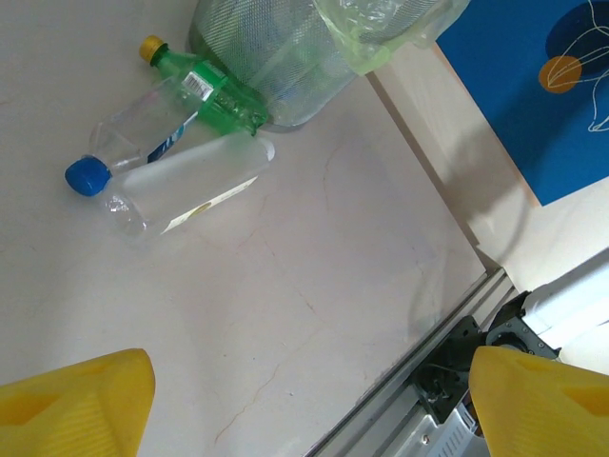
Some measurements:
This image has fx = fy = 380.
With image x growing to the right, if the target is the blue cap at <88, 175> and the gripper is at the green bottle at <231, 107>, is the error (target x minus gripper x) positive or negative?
Negative.

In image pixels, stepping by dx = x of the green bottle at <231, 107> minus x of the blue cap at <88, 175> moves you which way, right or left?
Right.

